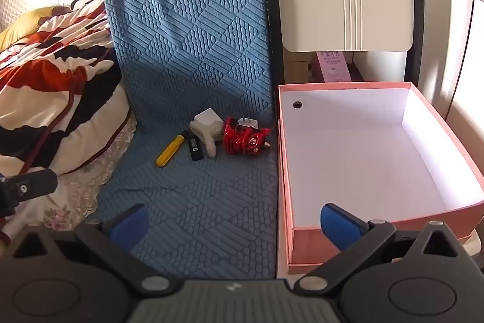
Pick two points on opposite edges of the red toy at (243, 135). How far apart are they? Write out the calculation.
Real span ≈ 8.4 cm
Edges: (223, 135), (266, 135)
Span in pixels = 266 - 223 = 43 px
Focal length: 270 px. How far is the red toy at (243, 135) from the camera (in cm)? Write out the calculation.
Depth = focal length × real span / span in pixels = 270 × 8.4 / 43 = 52.7 cm
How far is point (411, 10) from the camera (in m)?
0.423
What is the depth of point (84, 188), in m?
0.470
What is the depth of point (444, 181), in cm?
37.1
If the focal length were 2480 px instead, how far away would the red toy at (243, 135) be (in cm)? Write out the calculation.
Depth = focal length × real span / span in pixels = 2480 × 8.4 / 43 = 484.5 cm
